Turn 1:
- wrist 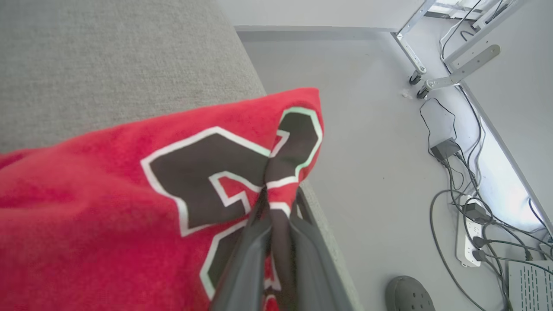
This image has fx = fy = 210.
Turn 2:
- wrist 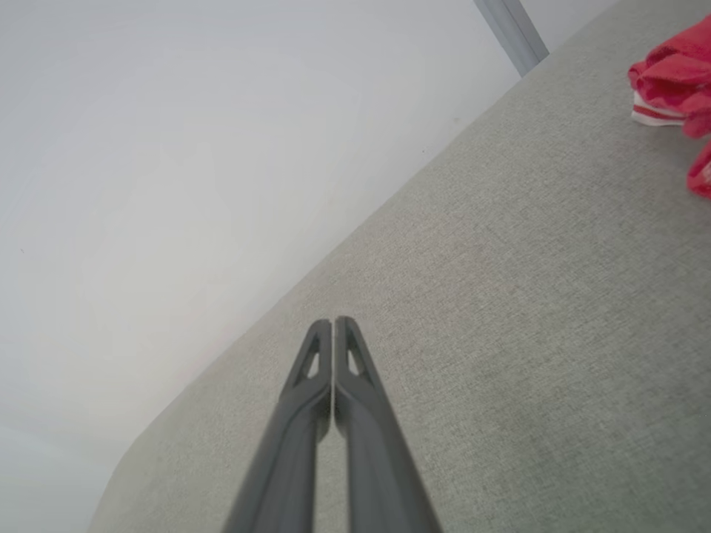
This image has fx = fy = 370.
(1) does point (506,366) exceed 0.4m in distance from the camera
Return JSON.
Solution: {"value": false}
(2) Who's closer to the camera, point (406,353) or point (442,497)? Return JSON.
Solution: {"value": "point (442,497)"}
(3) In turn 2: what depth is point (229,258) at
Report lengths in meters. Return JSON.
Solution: {"value_m": 0.514}
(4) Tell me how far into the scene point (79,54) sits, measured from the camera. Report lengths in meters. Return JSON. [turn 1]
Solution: {"value_m": 0.158}
